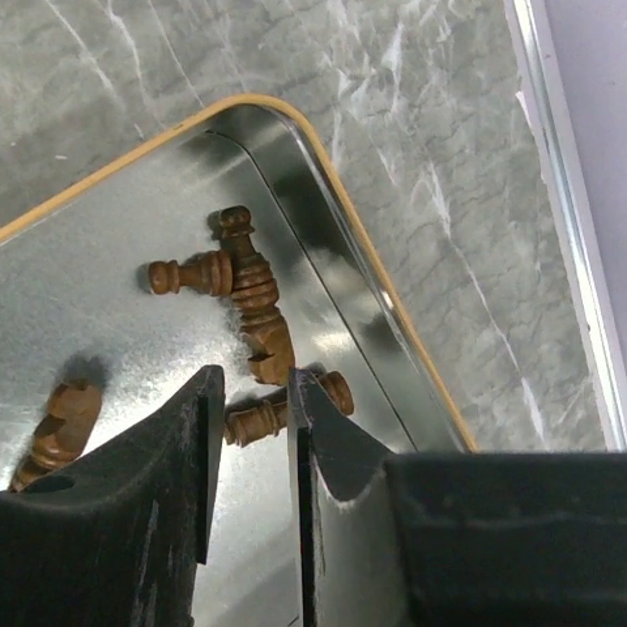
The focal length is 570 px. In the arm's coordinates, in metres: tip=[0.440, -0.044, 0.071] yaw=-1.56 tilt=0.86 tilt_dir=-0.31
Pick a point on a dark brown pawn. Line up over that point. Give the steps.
Dark brown pawn: pixel (252, 423)
Where the gripper would land: (203, 350)
Error right in the image: about 0.015 m
Error up in the image: about -0.025 m
Image right, in the arm's axes = (cos(yaw), sin(yaw)) = (cos(-1.56), sin(-1.56)) = (0.011, -1.000)
Image up, in the arm's axes = (-sin(yaw), cos(yaw)) = (1.000, 0.011)
Move = error right * image right + error up * image up = 0.015 * (0.011, -1.000) + (-0.025) * (1.000, 0.011) = (-0.025, -0.015) m
New position = tip + move = (0.440, -0.044) + (-0.025, -0.015) = (0.415, -0.059) m
Distance to move = sqrt((-0.025)^2 + (-0.015)^2) = 0.029 m
Lined up before moving (within 0.02 m)? 0.029 >= 0.02, so no
